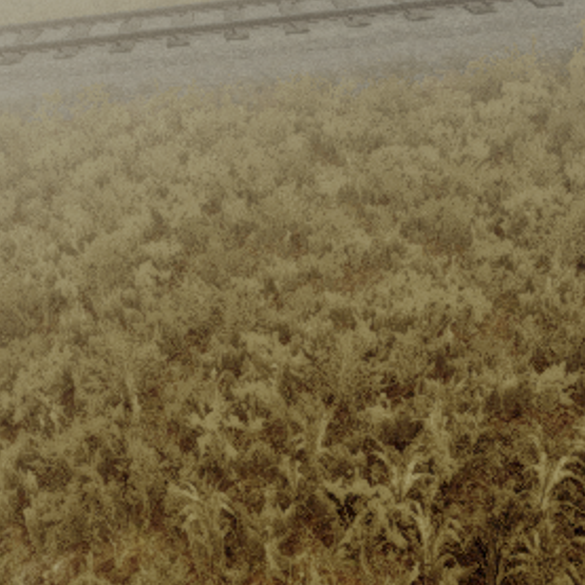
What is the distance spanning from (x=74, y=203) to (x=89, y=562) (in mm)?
5032

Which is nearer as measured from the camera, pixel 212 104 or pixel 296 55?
pixel 212 104

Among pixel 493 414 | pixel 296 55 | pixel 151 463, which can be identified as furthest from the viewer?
pixel 296 55

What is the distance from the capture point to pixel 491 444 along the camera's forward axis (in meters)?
5.27

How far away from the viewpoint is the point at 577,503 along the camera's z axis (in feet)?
17.5

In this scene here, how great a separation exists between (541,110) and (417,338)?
5.44 m

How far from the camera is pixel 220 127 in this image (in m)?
9.48

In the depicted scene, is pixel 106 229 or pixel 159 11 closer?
pixel 106 229

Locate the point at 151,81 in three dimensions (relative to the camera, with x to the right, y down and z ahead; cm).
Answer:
(-241, -360, 1091)

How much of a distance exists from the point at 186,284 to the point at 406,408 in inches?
89.1

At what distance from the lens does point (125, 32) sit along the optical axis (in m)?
11.8

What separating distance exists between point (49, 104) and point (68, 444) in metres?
7.41

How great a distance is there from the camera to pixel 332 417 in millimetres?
5480

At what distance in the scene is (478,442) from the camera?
17.5 ft

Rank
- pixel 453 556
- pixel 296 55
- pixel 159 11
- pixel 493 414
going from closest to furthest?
pixel 453 556 < pixel 493 414 < pixel 296 55 < pixel 159 11

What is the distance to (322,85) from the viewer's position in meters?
10.7

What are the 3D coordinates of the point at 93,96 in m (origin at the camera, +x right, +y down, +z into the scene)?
(-3.25, -3.22, 10.38)

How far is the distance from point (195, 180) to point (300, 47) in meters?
4.51

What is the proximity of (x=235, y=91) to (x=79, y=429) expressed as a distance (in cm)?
716

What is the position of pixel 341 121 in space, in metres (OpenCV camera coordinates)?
(0.62, -2.33, 9.12)

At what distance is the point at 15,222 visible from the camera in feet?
27.8

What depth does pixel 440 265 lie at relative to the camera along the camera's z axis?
7.37 m

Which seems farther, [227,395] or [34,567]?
[227,395]
